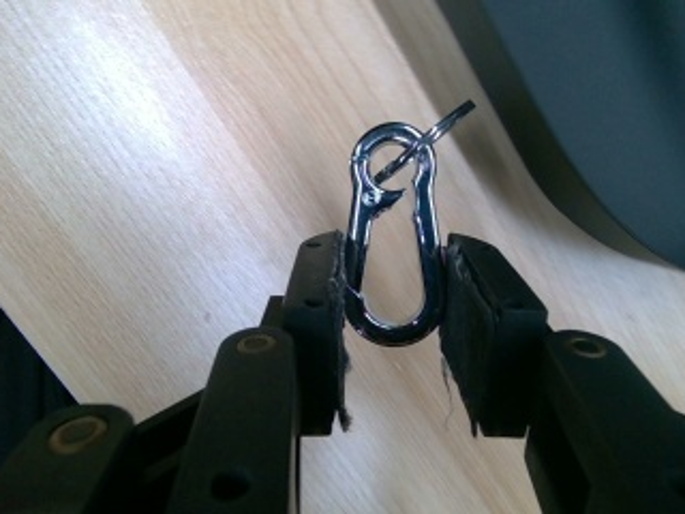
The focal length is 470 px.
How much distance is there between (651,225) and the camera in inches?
5.68

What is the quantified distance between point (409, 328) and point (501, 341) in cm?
2.5

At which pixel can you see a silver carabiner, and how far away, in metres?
(392, 243), 0.146 metres

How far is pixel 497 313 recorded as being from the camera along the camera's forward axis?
7.3cm

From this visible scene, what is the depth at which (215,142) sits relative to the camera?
0.14 m

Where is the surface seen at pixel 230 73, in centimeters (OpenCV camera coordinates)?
(-3.3, -5.4, 13.8)

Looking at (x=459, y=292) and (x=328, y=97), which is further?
(x=328, y=97)

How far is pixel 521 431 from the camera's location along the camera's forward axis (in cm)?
7.8

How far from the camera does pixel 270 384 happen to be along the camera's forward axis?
6.2cm

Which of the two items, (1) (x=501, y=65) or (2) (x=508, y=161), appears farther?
(2) (x=508, y=161)

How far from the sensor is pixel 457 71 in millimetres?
138

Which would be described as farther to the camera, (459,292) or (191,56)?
(191,56)

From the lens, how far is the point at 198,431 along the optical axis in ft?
0.18

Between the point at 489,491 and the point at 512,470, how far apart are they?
0.01 meters

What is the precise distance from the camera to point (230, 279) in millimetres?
148

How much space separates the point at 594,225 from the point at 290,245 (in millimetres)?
89

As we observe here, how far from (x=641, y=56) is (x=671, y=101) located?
1.7cm

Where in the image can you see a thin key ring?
(442, 121)

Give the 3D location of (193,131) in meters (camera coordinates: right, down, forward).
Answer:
(-0.045, -0.038, 0.141)
